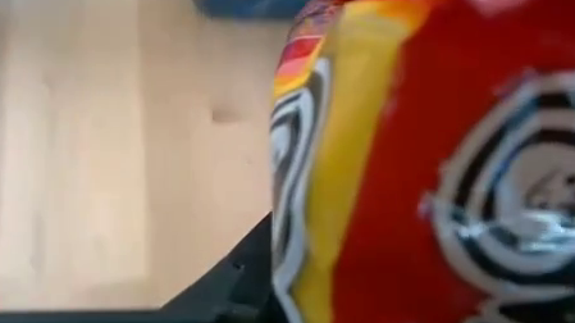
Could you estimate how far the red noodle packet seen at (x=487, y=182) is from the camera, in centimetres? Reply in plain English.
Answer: Relative to the camera, the red noodle packet seen at (x=487, y=182) sits at a depth of 5.3 centimetres.
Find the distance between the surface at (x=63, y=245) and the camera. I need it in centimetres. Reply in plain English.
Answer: The depth of the surface at (x=63, y=245) is 26.5 centimetres.
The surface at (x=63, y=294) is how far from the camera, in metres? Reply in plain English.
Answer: The surface at (x=63, y=294) appears at a camera distance of 0.256 metres.
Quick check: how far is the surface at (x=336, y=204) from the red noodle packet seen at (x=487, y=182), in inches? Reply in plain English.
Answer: Taking depth into account, the surface at (x=336, y=204) and the red noodle packet seen at (x=487, y=182) are 0.8 inches apart.
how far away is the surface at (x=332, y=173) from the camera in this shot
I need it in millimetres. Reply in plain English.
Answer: The surface at (x=332, y=173) appears at a camera distance of 56 millimetres.
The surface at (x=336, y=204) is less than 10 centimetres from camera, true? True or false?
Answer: true
